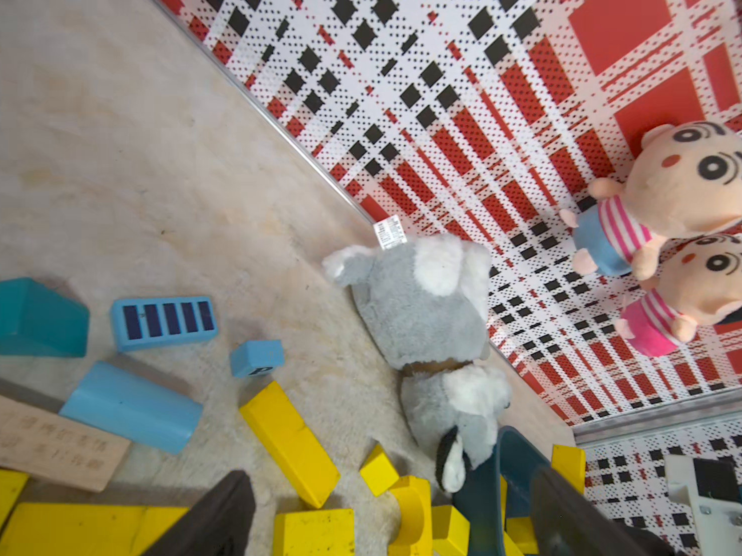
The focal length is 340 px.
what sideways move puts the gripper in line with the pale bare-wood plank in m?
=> left 0.173 m
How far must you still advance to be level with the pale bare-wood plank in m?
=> approx. 0.050 m
